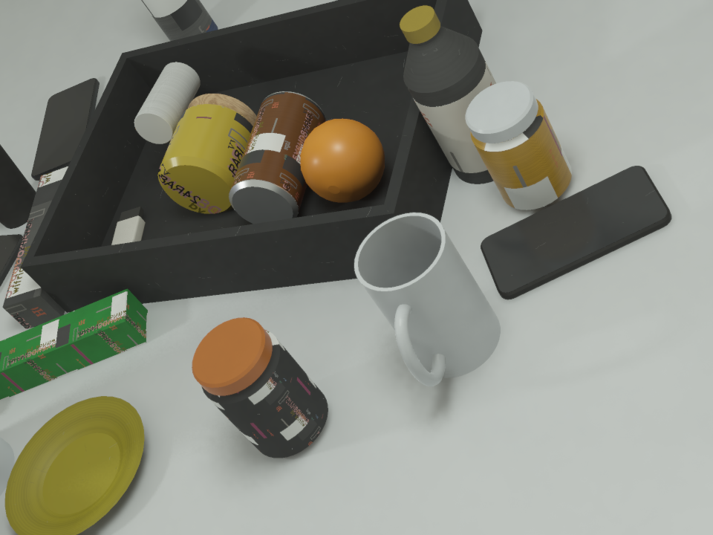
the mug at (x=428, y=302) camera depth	84.5cm
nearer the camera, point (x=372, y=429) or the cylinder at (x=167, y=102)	point (x=372, y=429)
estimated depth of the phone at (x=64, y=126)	139.3cm
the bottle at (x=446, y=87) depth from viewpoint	94.9cm
